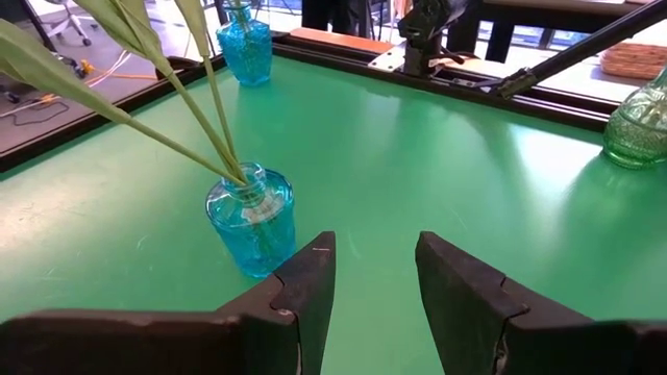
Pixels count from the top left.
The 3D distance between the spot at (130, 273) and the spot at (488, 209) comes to 36 centimetres.
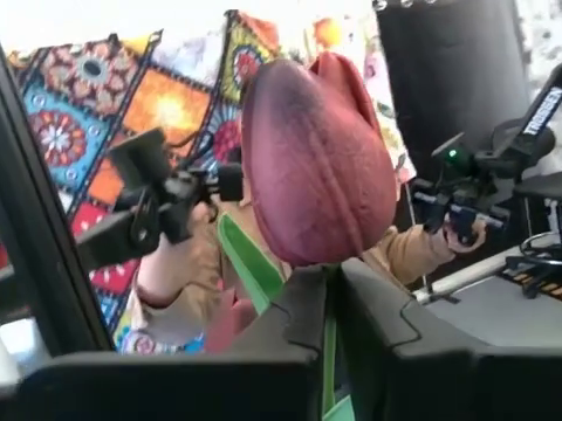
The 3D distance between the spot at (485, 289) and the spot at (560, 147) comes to 103 centimetres.
